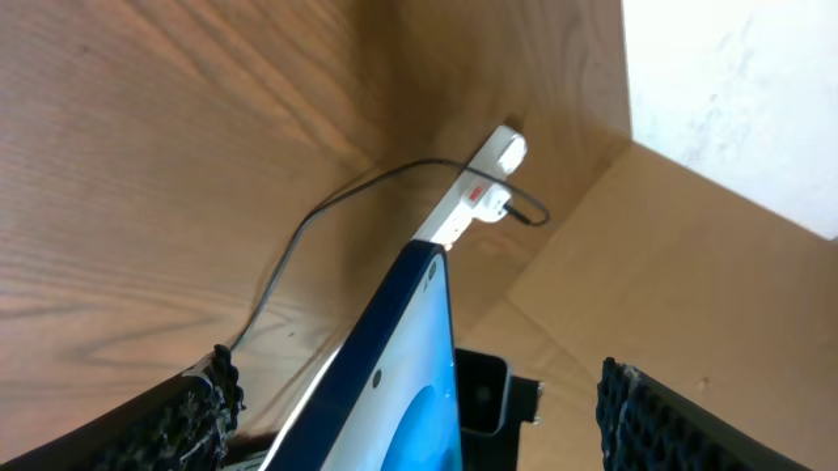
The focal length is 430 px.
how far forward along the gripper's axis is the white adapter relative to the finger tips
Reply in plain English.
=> The white adapter lies ahead of the gripper tips, along the gripper axis, by 376 mm.
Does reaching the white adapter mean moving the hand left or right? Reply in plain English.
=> In this image, the white adapter sits on the gripper's right.
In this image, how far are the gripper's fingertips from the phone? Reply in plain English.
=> The gap between the jaw tips and the phone is about 14 mm.
